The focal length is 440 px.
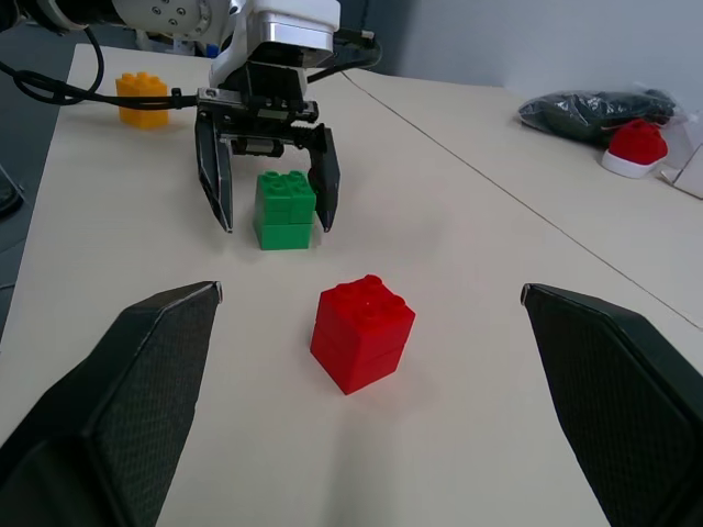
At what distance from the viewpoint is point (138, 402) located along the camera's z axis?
0.062 m

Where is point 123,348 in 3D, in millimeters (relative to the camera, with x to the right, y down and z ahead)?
(-33, 13, 64)

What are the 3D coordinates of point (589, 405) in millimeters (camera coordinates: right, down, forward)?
(43, 25, 75)

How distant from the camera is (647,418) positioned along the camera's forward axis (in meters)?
0.061

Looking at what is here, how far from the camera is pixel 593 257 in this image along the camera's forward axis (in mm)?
344

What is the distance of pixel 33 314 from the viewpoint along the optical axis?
0.638ft

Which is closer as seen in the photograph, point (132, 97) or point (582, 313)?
point (582, 313)

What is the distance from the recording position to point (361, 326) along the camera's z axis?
17.2 cm

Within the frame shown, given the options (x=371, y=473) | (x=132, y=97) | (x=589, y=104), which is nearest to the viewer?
(x=371, y=473)

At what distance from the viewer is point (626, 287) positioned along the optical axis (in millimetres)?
313

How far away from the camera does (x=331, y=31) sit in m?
0.229

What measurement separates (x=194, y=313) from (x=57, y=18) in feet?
1.077

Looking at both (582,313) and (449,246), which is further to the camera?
(449,246)

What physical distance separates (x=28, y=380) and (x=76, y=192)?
155mm

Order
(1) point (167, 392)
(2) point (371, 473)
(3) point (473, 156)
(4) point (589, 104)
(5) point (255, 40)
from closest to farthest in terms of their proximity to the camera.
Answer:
(1) point (167, 392) → (2) point (371, 473) → (5) point (255, 40) → (3) point (473, 156) → (4) point (589, 104)

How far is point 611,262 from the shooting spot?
0.342 m

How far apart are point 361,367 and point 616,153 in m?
0.567

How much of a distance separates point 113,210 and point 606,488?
0.285 meters

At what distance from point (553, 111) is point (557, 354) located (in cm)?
67.1

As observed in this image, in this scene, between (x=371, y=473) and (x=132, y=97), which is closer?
(x=371, y=473)

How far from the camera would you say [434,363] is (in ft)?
0.710

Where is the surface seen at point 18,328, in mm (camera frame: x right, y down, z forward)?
(-142, 29, 186)

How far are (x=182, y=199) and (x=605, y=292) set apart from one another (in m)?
0.302
